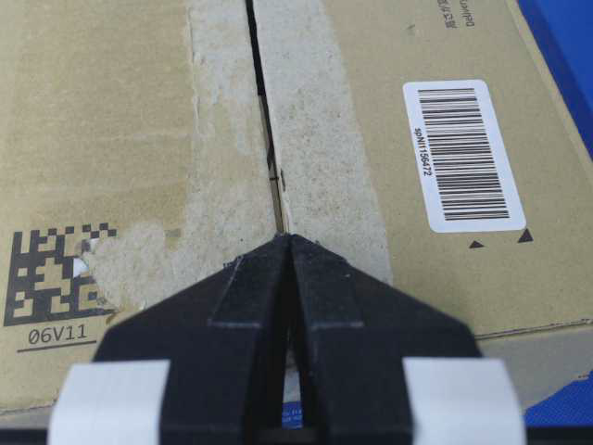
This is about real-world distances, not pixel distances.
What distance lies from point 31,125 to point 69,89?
1.8cm

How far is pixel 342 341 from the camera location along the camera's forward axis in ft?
0.307

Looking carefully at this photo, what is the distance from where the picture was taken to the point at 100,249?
6.57 inches

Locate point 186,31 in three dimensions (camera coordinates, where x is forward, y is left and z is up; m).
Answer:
(0.207, 0.036, 0.069)

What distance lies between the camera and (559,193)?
0.171m

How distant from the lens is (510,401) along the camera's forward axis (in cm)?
7.8

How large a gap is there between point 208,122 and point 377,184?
57mm

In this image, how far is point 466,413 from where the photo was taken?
0.254 ft

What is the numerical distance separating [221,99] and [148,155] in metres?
0.030

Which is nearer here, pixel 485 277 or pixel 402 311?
pixel 402 311

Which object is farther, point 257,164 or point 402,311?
point 257,164

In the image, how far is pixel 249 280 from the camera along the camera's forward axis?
12.1 cm

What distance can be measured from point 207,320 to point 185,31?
0.138m

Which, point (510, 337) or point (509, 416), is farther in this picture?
point (510, 337)

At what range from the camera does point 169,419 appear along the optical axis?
78mm

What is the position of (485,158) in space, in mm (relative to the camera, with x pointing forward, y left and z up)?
(177, -57, 22)

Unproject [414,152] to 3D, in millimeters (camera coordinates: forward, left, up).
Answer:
(177, -36, 23)

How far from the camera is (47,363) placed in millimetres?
150

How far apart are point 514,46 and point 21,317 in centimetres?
17.4

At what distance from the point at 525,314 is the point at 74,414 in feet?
0.373

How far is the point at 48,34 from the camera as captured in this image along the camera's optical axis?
0.206 m
